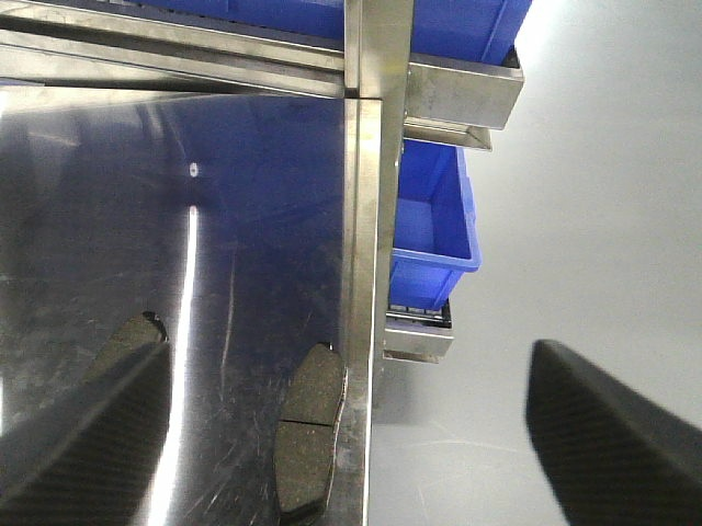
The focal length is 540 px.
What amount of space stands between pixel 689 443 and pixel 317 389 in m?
0.271

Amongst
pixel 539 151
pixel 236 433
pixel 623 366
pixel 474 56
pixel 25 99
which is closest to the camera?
pixel 236 433

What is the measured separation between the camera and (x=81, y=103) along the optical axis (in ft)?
1.784

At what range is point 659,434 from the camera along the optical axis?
0.080m

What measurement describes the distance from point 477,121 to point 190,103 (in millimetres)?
319

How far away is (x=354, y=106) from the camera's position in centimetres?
54.6

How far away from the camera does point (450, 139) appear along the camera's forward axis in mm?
673

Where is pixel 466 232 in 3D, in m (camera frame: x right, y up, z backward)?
(0.216, 0.025, -1.007)

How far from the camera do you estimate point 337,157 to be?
494mm

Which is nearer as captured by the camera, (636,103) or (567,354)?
(567,354)

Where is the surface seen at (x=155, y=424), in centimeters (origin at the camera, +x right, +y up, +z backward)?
(-3.9, -3.6, -10.9)

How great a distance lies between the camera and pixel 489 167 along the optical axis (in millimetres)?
1727

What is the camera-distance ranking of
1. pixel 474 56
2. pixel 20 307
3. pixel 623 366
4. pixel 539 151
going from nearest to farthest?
pixel 20 307 < pixel 474 56 < pixel 623 366 < pixel 539 151

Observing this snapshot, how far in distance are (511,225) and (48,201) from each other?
1.322 m

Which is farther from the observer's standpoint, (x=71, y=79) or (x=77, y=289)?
(x=71, y=79)

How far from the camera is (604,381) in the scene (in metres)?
0.096

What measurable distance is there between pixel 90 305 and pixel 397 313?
802 millimetres

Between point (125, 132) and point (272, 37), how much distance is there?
0.181 metres

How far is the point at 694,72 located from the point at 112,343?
235.7 cm

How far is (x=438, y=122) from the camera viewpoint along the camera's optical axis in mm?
641

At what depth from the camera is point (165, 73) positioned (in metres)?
0.561

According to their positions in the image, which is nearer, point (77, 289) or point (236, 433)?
point (236, 433)

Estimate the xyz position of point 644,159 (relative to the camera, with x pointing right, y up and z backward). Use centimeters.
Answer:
(93.9, 27.8, -174.5)
